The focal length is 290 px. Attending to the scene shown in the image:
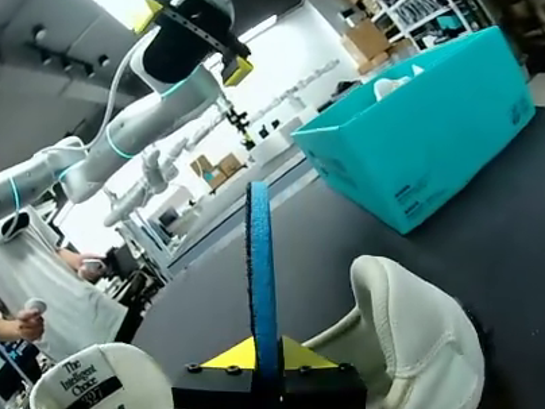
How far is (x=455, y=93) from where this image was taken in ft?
0.821

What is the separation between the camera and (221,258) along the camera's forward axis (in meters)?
0.722

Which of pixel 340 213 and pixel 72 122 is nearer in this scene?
pixel 340 213

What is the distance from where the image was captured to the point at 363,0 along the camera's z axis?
3.510 meters

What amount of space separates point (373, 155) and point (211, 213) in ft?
4.939

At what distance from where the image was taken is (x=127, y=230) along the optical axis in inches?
77.51

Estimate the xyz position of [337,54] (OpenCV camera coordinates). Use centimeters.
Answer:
(108.1, -253.4, 420.3)

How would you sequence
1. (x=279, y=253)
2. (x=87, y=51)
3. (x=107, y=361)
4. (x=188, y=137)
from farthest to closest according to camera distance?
(x=87, y=51) > (x=188, y=137) > (x=279, y=253) > (x=107, y=361)

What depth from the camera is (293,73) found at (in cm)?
428.2

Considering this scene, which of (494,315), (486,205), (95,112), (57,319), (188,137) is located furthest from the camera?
(95,112)

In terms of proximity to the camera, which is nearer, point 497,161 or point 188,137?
point 497,161

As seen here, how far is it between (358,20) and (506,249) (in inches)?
203.78

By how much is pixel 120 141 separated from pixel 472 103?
604 millimetres

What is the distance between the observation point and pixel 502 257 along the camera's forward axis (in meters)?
0.170

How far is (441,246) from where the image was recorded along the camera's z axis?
23.5 centimetres

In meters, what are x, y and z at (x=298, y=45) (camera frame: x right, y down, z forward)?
(0.434, -2.674, 4.198)

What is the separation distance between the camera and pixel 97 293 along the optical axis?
89.0 cm

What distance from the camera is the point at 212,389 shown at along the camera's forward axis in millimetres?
66

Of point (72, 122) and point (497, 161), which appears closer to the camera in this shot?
point (497, 161)

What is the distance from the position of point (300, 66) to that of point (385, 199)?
4586 mm

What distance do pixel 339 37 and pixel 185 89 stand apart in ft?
15.504

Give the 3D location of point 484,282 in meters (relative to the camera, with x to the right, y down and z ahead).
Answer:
(0.163, 0.055, 0.166)

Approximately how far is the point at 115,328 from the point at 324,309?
943 mm
